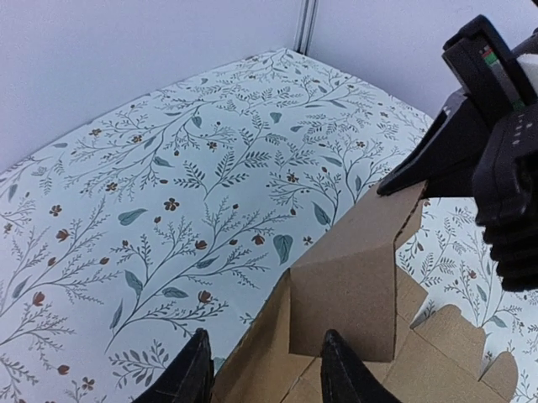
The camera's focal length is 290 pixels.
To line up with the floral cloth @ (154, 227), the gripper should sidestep left.
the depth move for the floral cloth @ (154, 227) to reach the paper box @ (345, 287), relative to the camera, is closer
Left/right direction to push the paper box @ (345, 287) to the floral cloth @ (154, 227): left.
